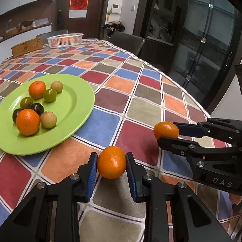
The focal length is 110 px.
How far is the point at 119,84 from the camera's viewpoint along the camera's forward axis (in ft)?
0.921

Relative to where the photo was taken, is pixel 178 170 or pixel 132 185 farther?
pixel 178 170

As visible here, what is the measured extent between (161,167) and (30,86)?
0.280 metres

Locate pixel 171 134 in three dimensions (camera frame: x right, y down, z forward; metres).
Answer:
(0.068, 0.017, 0.143)

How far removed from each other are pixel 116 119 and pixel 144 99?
9.6 centimetres

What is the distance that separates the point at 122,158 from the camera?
0.357ft

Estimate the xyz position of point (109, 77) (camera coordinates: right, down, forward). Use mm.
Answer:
(-31, -120, 300)

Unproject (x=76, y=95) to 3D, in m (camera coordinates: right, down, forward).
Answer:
(-0.084, -0.049, 0.205)

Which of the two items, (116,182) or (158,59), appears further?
(158,59)

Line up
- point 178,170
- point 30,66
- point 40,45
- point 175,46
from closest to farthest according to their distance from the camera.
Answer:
point 178,170 < point 30,66 < point 40,45 < point 175,46

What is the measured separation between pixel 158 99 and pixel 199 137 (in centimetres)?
15.8

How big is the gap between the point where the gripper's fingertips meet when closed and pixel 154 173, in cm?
6.8

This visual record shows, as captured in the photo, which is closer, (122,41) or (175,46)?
(122,41)

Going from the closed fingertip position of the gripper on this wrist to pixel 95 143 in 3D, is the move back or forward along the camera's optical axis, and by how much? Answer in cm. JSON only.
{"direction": "forward", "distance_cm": 2.9}

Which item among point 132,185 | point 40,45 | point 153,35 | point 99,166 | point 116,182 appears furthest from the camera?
point 153,35

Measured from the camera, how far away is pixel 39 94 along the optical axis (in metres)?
0.183

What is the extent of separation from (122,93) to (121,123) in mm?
93

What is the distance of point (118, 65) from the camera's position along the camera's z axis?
0.380 metres

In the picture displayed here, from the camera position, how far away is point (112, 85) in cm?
27.2

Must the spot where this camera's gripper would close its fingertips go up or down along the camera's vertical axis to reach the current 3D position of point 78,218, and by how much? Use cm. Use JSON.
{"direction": "down", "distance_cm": 6.7}

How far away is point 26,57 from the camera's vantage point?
42.6 centimetres

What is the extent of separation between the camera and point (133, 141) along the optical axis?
0.173m

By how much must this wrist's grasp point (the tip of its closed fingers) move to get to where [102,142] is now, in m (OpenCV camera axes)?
(-0.015, -0.010, 0.033)

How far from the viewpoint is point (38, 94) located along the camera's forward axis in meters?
0.180

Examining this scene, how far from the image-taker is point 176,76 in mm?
1205

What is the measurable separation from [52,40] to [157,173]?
0.852 m

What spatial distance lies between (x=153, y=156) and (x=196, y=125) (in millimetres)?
80
